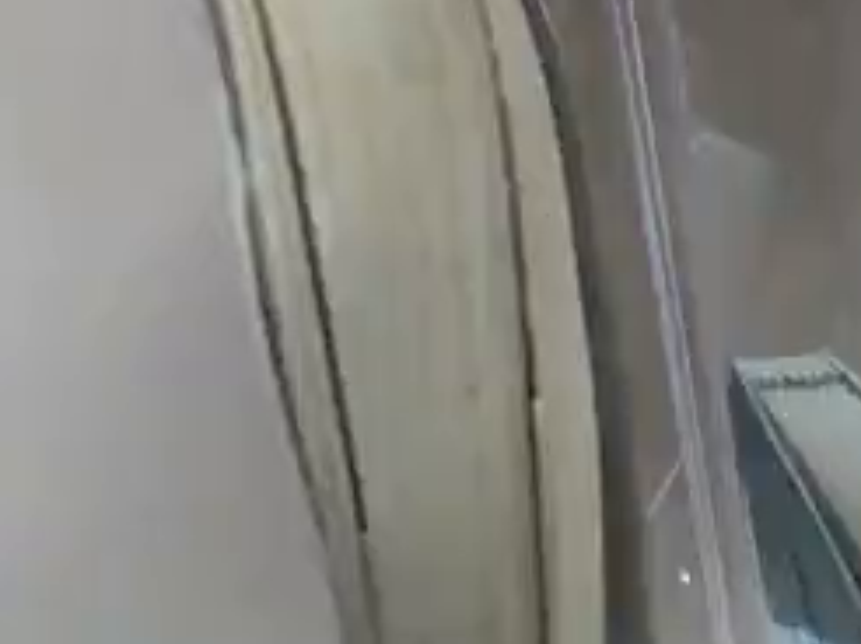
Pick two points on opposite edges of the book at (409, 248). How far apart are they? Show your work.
Real size ≈ 2.1 cm
Edge pixels: (254, 286), (570, 209)
Size in pixels = sqrt((570 - 254)^2 + (286 - 209)^2) = 325 px
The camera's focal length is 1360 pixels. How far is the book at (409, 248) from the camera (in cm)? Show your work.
Distance from the camera = focal length * real size / size in pixels = 1360 * 2.1 / 325 = 8.8 cm
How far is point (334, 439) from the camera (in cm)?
8.8
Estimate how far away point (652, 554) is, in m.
0.377
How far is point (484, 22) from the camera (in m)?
0.088
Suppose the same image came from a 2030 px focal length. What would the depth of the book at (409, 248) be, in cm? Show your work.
Distance from the camera = focal length * real size / size in pixels = 2030 * 2.1 / 325 = 13.1 cm
